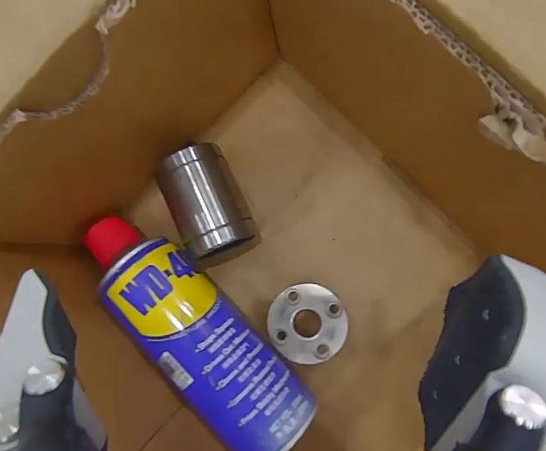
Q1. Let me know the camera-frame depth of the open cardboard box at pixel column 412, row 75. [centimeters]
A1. around 18.0 centimeters

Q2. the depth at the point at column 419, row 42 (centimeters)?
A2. around 15.9 centimeters

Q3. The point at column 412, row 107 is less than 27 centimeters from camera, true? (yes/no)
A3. yes

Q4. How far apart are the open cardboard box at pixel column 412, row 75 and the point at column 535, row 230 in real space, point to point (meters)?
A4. around 0.098 meters

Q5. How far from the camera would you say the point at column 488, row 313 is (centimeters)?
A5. around 8.5 centimeters

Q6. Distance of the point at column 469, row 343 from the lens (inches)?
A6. around 3.4 inches

